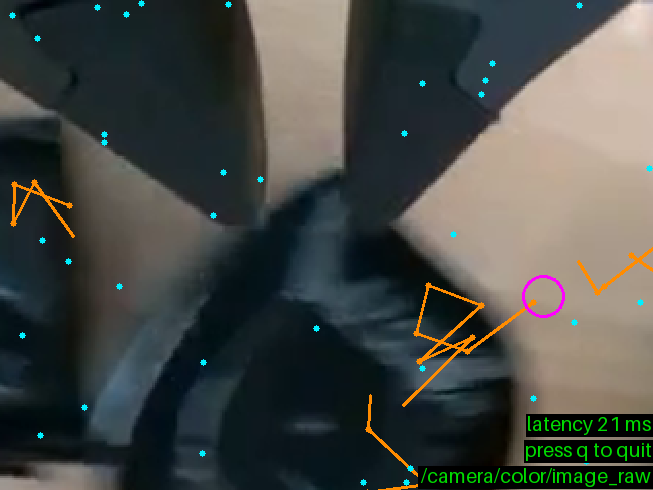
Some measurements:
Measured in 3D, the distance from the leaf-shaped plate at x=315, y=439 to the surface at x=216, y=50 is 6 inches.
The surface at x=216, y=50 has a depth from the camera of 3 inches.
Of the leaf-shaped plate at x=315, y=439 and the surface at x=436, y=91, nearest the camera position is the surface at x=436, y=91.
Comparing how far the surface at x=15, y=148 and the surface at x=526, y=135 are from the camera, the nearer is the surface at x=15, y=148.
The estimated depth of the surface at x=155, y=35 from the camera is 3 inches.
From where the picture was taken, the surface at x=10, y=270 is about 7 inches away.
